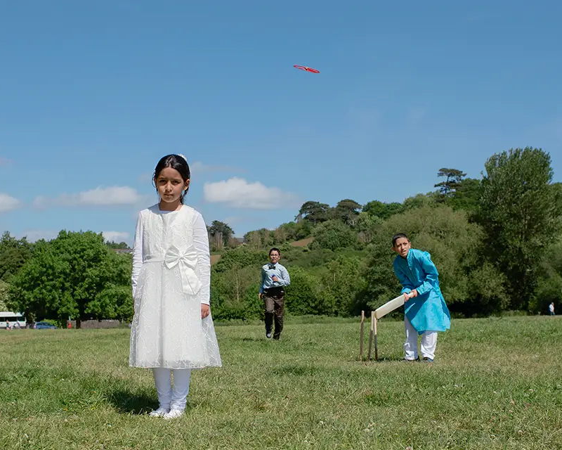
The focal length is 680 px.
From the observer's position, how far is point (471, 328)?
17400 millimetres

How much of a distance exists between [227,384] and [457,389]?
2.62 meters

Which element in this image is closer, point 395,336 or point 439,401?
point 439,401

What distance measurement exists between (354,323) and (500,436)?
2206cm

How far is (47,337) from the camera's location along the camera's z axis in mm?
20901

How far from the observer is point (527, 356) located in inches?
466

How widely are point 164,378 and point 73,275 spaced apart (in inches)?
2609

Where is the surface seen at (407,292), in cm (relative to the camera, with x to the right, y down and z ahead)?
(205, 110, 1121)

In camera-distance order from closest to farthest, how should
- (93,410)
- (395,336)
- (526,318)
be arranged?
(93,410), (395,336), (526,318)

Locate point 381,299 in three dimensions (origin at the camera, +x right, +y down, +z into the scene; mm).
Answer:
(9316, 6973, 63981)

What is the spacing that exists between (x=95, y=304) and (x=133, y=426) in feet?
215

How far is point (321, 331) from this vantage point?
19.1m

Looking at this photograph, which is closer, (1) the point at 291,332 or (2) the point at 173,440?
(2) the point at 173,440

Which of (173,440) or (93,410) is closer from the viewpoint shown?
(173,440)

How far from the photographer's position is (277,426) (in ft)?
17.7

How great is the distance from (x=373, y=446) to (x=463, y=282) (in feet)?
194

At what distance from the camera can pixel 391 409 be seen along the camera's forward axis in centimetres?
622

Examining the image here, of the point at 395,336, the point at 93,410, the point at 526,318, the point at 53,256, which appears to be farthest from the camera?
the point at 53,256

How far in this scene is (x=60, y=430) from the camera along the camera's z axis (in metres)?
5.34

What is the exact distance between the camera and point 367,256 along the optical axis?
66956mm

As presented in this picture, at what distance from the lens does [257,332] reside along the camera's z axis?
812 inches

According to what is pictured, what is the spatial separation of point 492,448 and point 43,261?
7058 cm

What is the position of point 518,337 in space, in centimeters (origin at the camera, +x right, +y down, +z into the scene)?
(497, 237, 1462)
